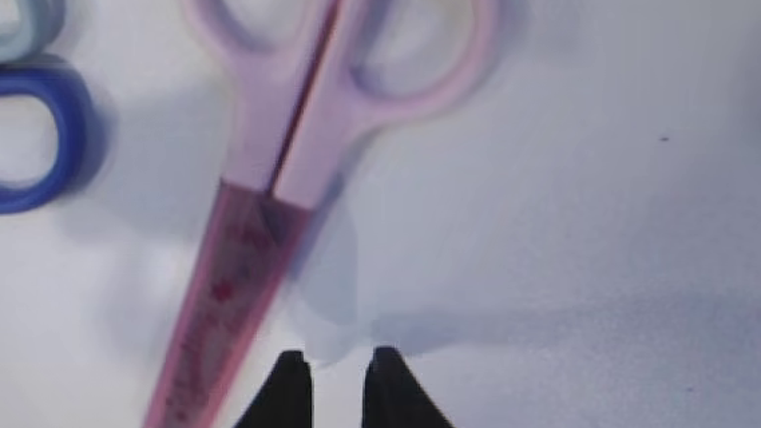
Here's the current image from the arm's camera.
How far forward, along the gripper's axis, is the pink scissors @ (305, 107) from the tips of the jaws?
0.017 m.
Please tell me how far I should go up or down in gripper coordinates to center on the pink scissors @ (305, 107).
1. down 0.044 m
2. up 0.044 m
2. up 0.044 m
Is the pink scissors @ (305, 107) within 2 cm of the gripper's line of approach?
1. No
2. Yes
1. No
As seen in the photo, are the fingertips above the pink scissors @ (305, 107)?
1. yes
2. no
2. no
